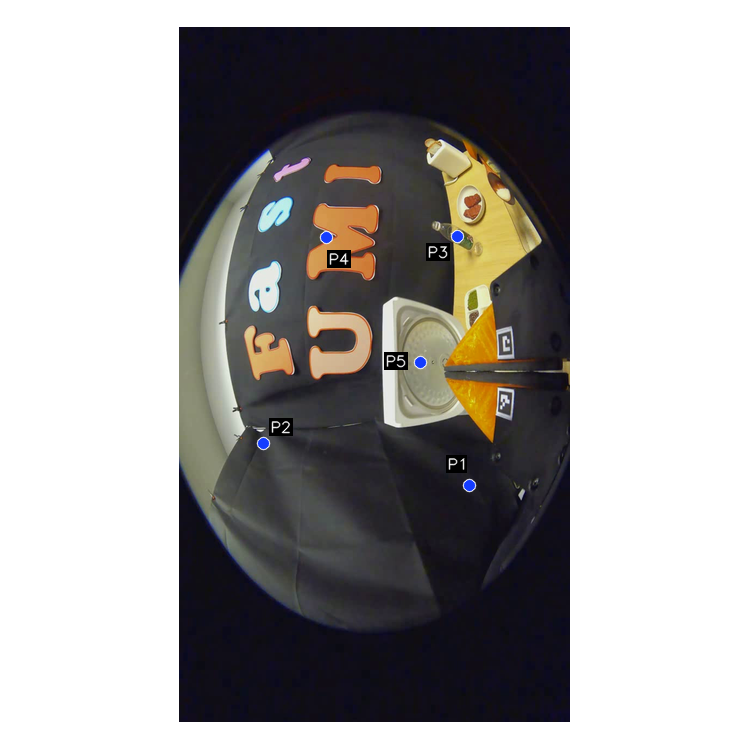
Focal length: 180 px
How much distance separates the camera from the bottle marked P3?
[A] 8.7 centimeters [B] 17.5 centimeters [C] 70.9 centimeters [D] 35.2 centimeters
D

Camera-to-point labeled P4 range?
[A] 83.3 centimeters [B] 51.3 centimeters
B

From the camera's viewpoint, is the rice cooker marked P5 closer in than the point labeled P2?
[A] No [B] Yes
B

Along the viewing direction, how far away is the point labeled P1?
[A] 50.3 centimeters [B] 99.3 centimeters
A

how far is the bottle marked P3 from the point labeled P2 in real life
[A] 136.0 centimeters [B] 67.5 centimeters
A

